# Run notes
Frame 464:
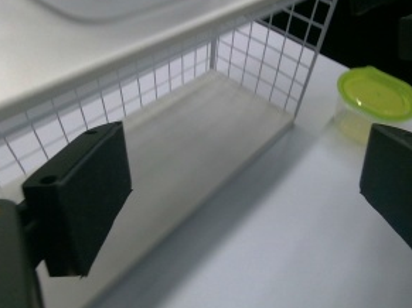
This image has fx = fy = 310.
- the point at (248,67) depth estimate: 50.5 cm.
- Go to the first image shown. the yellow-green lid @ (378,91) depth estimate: 37.9 cm.
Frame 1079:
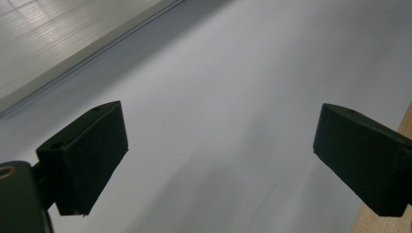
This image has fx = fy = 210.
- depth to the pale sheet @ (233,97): 17.2 cm.
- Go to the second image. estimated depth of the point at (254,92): 17.4 cm.
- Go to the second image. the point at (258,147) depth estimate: 14.7 cm.
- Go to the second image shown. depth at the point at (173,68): 19.2 cm.
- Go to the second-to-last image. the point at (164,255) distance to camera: 29.0 cm.
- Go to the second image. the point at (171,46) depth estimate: 20.8 cm.
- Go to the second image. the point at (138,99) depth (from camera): 17.4 cm.
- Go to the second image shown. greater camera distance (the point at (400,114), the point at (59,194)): The point at (400,114).
